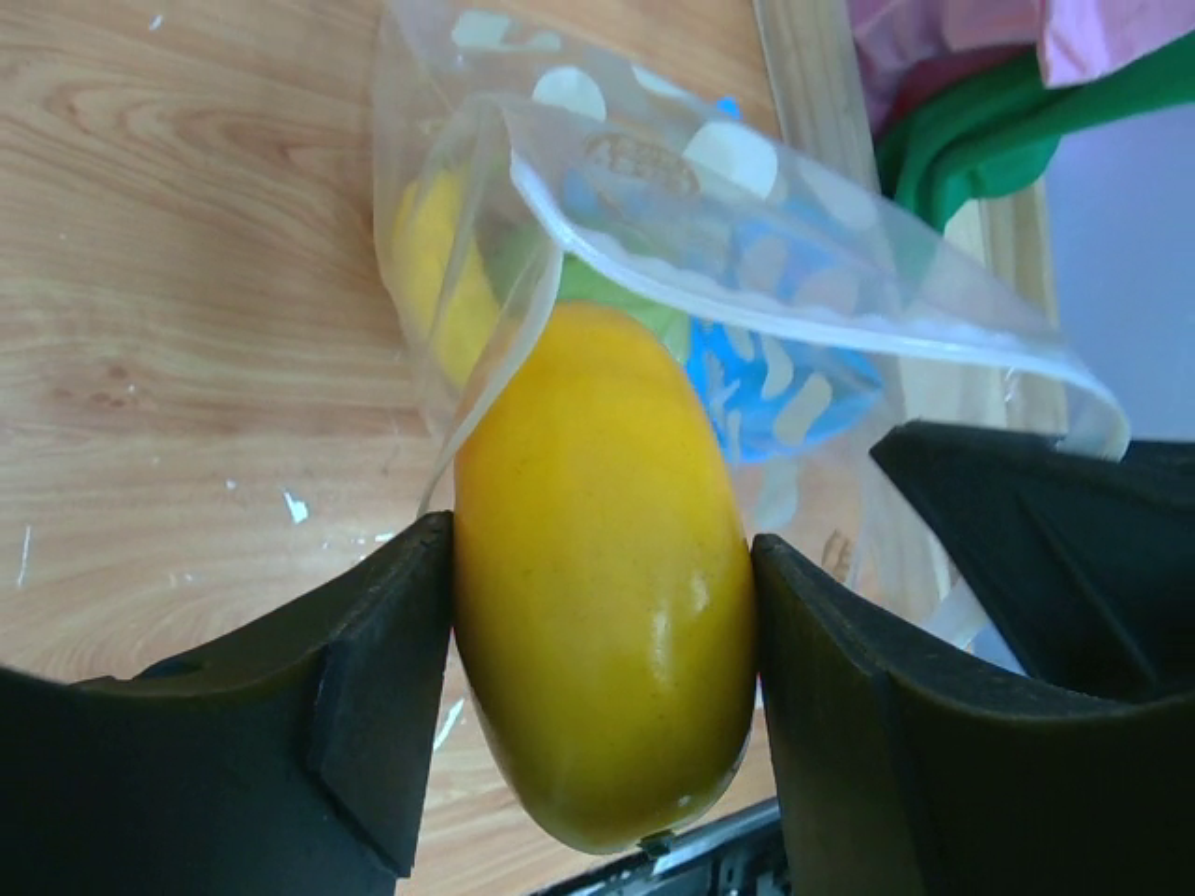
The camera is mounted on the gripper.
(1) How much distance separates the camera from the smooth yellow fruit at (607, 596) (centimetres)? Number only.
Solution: 11.5
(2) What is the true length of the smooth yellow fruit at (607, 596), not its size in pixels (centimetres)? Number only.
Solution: 9.0
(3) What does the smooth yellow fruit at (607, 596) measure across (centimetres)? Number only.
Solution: 5.4
